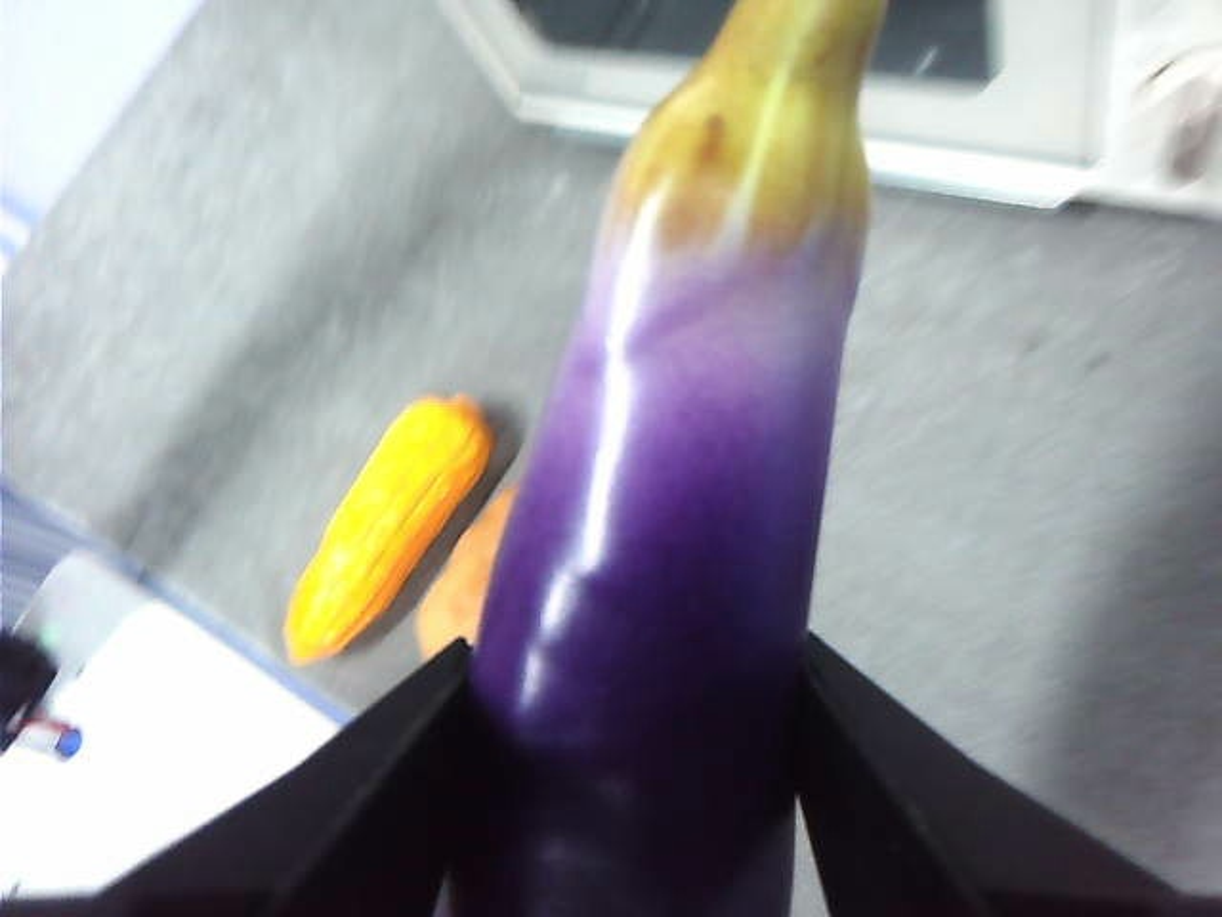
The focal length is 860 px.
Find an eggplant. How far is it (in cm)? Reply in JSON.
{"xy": [669, 537], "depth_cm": 9.3}
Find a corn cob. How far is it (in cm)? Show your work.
Pixel: (392, 518)
Edges: (288, 656), (470, 401)
Span in the image = √((470 - 288)² + (656 - 401)²) = 313 px
Real span ≈ 14.3 cm
Depth = focal length × real span / span in the image = 860 × 14.3 / 313 = 39.3 cm
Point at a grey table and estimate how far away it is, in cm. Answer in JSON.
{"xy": [993, 480], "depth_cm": 32.7}
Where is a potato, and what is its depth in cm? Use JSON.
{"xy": [455, 583], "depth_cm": 34.2}
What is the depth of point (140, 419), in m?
0.548
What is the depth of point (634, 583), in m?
0.092
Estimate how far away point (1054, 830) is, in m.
0.072
